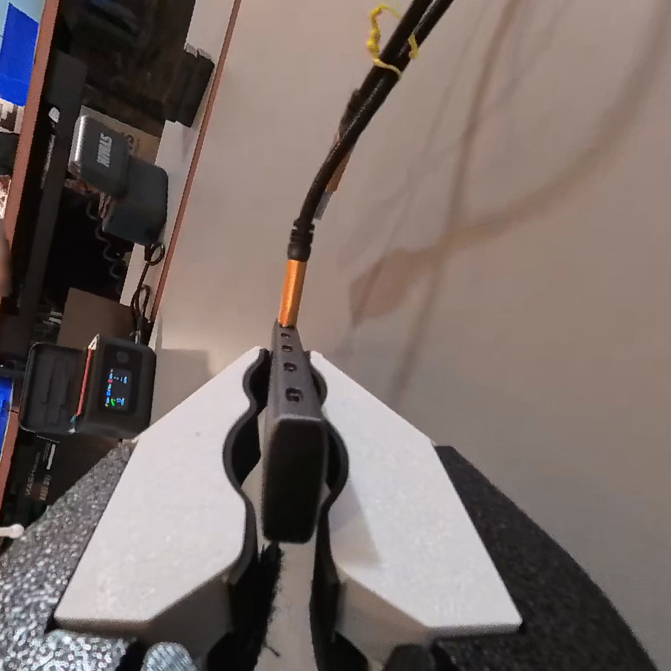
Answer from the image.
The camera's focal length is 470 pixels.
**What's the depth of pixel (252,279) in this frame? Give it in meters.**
roughly 0.270 m

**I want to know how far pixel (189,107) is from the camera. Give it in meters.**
roughly 0.446 m

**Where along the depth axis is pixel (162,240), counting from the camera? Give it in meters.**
roughly 0.454 m

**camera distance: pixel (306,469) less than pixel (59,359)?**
yep

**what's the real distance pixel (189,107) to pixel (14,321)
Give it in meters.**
roughly 1.329 m

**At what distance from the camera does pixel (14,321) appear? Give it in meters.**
roughly 1.414 m

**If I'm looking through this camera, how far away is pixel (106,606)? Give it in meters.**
roughly 0.057 m

